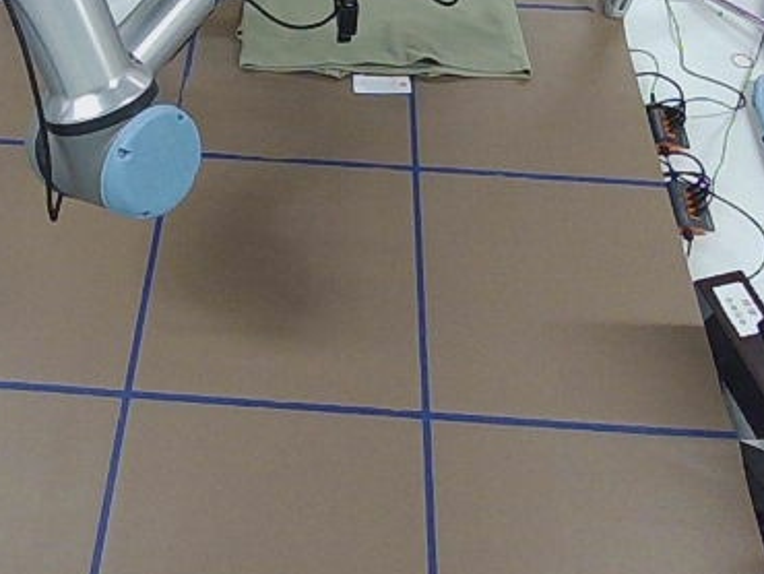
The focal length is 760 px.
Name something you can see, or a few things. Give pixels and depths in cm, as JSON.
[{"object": "metal reaching stick", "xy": [721, 7], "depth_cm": 160.5}]
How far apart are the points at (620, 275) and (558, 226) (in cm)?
11.3
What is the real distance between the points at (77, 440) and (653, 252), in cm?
87.2
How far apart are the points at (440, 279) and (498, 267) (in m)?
0.091
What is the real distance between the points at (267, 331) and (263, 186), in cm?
24.9
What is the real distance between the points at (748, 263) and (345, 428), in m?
0.752
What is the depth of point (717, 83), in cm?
148.1
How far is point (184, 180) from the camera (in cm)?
77.5
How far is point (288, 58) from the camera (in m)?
1.360
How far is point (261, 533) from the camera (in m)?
0.922
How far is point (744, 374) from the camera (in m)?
1.084
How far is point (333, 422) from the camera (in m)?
1.001
